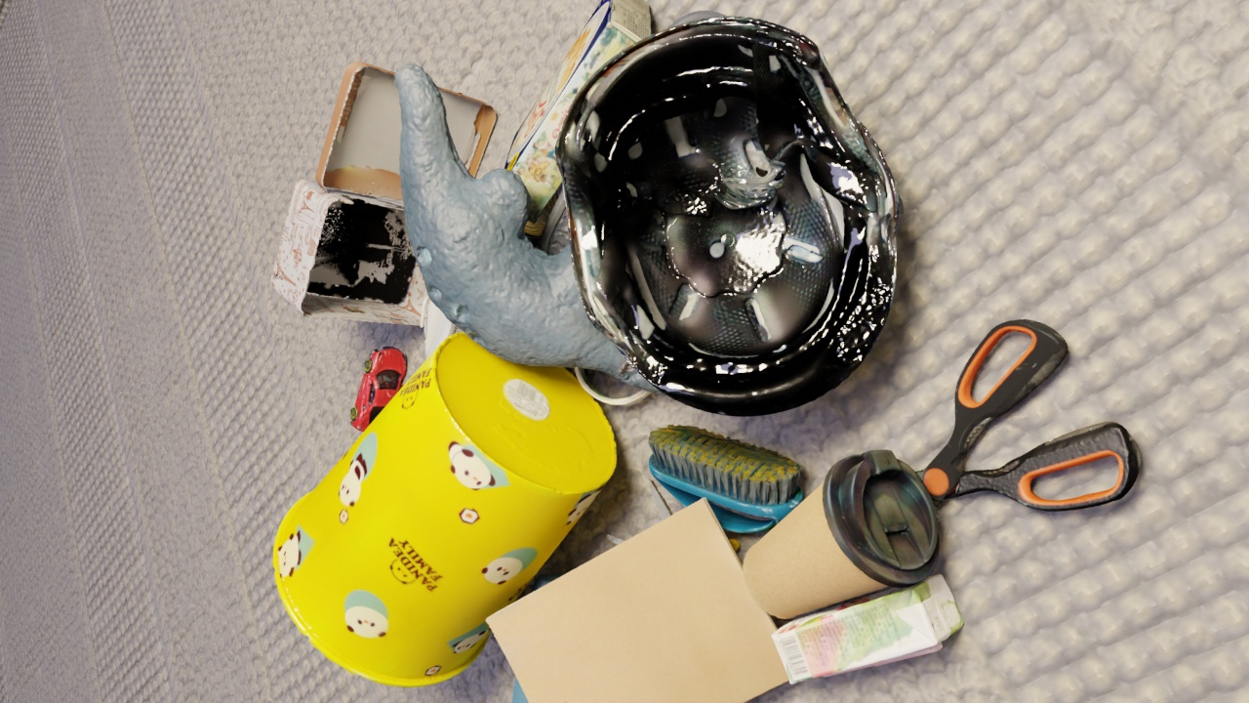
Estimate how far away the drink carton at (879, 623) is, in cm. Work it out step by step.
Opposite edges: (782, 661), (958, 606)
True size across the line of sight ≈ 13.0 cm
Size in the image = √((958 − 782)² + (661 − 606)²) = 184 px
Focal length ≈ 900 px
Distance = focal length × true size / size in the image = 900 × 13.0 / 184 = 63.6 cm
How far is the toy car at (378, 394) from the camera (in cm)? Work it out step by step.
Opposite edges: (388, 346), (363, 431)
True size across the line of sight ≈ 10.4 cm
Size in the image = √((388 − 363)² + (431 − 346)²) = 89 px
Distance = focal length × true size / size in the image = 900 × 10.4 / 89 = 105.2 cm
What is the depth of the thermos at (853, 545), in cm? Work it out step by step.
Opposite edges: (742, 562), (937, 507)
True size across the line of sight ≈ 14.3 cm
Size in the image = √((937 − 742)² + (562 − 507)²) = 203 px
Distance = focal length × true size / size in the image = 900 × 14.3 / 203 = 63.4 cm
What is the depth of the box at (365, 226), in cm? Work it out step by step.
Opposite edges: (393, 73), (305, 314)
True size across the line of sight ≈ 27.4 cm
Size in the image = √((393 − 305)² + (314 − 73)²) = 257 px
Distance = focal length × true size / size in the image = 900 × 27.4 / 257 = 96.0 cm
